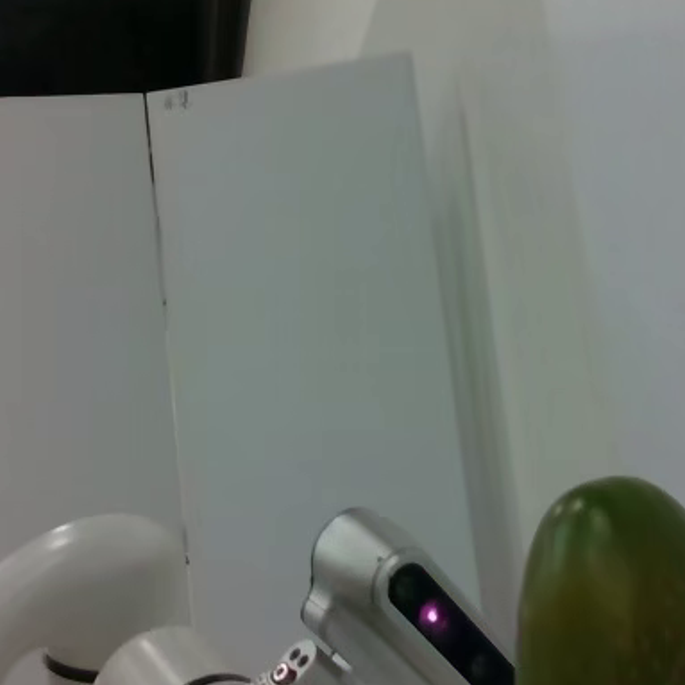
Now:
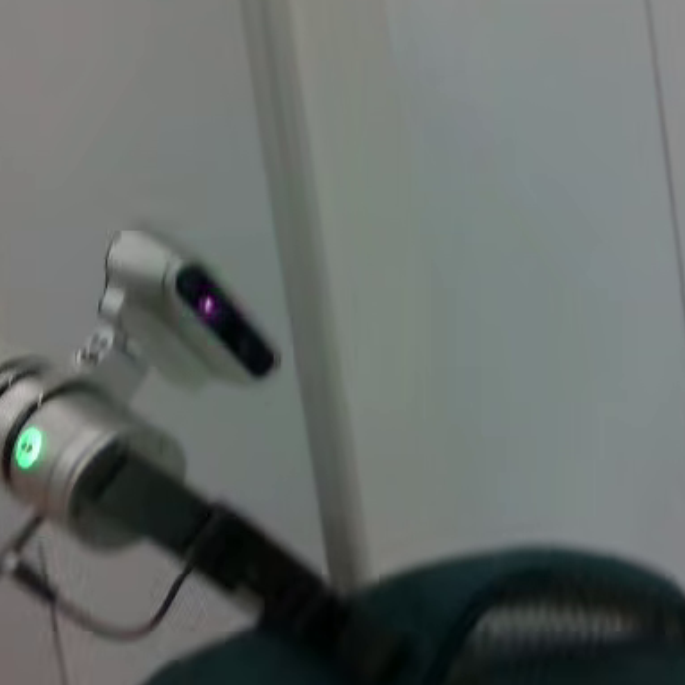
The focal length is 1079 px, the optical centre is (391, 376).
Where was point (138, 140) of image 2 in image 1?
[338, 420]
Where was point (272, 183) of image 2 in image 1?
[470, 462]
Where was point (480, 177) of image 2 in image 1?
out of view
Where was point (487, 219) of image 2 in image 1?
out of view
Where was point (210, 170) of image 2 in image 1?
[407, 449]
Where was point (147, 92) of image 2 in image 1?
[349, 374]
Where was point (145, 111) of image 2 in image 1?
[346, 393]
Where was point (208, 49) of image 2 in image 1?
[409, 332]
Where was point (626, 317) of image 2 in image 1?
out of view
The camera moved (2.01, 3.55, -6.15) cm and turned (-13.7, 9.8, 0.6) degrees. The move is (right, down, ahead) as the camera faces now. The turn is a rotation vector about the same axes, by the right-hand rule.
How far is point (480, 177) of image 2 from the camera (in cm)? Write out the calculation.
Same point in image 1: out of view, so can't triangulate
Depth ≈ 83.7 cm
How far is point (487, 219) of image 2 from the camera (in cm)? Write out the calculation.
Same point in image 1: out of view, so can't triangulate
Depth ≈ 84.2 cm
